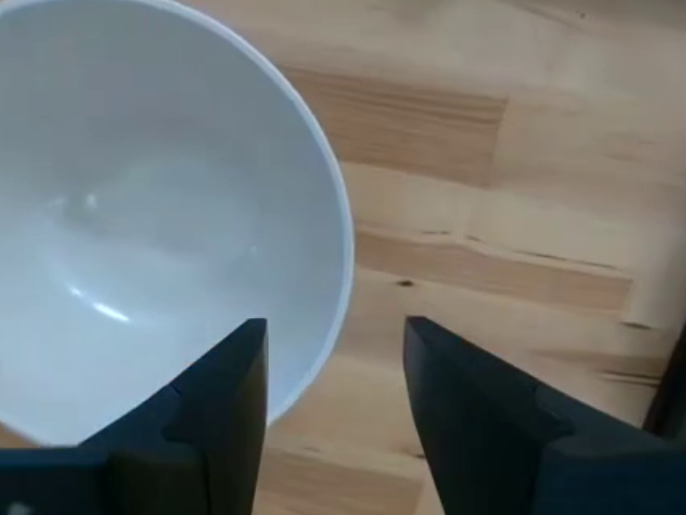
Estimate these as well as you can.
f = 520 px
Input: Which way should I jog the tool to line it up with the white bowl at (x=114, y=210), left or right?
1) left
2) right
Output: 1) left
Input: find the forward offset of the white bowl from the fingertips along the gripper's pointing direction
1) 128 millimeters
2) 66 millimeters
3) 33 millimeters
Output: 1) 128 millimeters
